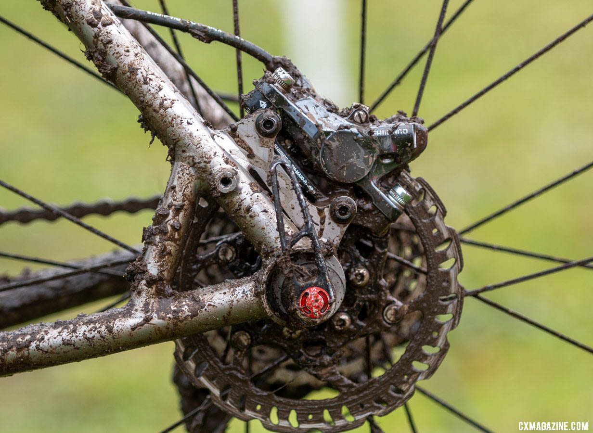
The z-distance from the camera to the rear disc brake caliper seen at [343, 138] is 0.517 metres.
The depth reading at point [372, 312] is 0.552 metres.
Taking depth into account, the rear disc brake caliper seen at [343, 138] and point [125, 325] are 0.127 metres apart.
